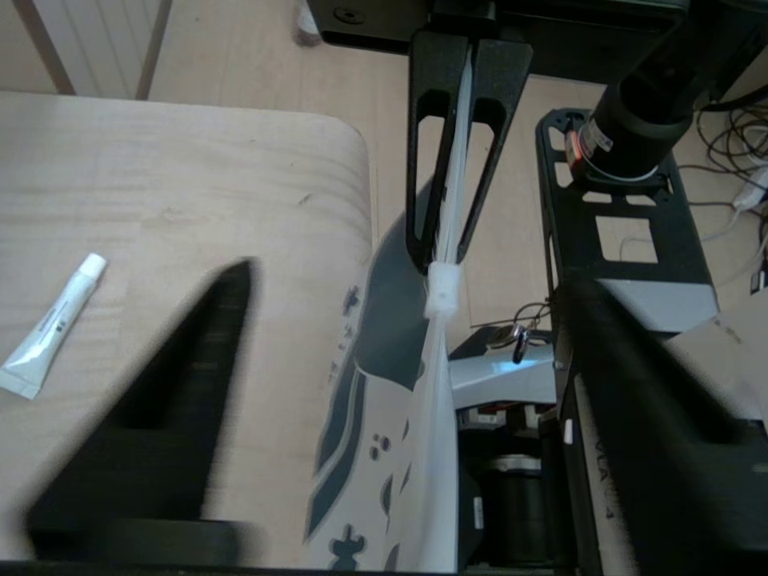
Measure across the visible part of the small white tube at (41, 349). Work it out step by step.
Physical size ≈ 6.7 cm
Opposite edges: (9, 391), (101, 275)
Apparent size = √((101 - 9)² + (391 - 275)²) = 148 px
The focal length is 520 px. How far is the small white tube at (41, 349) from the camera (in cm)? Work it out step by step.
Depth = focal length × physical size / apparent size = 520 × 6.7 / 148 = 23.5 cm
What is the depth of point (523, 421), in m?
0.856
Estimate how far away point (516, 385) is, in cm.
81.0
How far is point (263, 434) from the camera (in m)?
0.245
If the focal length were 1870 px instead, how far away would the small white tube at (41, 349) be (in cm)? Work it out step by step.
Depth = focal length × physical size / apparent size = 1870 × 6.7 / 148 = 84.7 cm
